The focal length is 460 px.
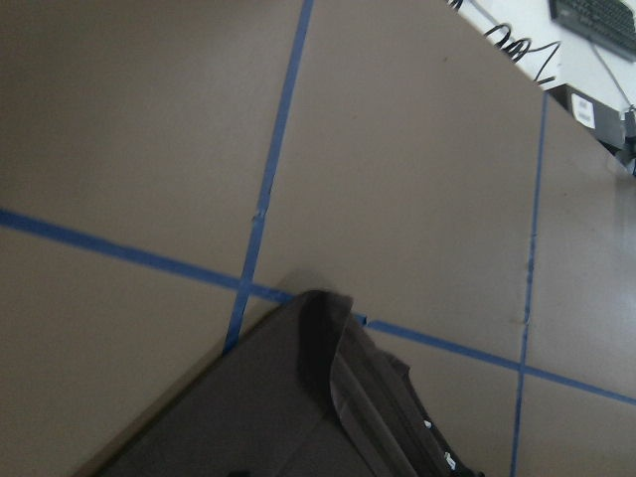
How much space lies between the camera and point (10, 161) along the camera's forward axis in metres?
0.264

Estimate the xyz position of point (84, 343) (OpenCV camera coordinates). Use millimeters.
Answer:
(-141, 62, 280)

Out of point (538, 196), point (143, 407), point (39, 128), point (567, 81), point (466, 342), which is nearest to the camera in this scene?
point (39, 128)

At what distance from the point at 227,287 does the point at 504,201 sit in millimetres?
392

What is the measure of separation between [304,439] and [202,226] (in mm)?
186

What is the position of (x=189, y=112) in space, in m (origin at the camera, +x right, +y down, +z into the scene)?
(-0.093, -0.093, 0.334)

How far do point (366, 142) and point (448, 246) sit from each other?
0.153m

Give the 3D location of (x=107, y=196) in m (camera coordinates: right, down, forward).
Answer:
(-0.135, -0.029, 0.295)

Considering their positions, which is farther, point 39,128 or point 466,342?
point 466,342

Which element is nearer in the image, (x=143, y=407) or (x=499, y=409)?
(x=143, y=407)

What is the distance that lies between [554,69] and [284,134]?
762mm

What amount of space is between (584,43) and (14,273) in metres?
1.164

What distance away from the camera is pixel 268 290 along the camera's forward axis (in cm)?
36.2

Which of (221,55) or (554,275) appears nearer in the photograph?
(221,55)

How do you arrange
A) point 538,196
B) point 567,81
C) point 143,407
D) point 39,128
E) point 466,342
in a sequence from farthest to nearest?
point 567,81 → point 538,196 → point 466,342 → point 143,407 → point 39,128

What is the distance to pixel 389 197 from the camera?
453mm

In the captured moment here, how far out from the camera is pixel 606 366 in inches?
28.12

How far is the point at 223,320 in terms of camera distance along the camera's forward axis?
336 mm

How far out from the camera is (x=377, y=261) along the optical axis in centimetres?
43.6

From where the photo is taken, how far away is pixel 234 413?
33.4 cm

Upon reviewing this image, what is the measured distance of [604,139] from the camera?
2.840 ft

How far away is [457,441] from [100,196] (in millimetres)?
417

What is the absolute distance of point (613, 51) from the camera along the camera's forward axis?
1116mm
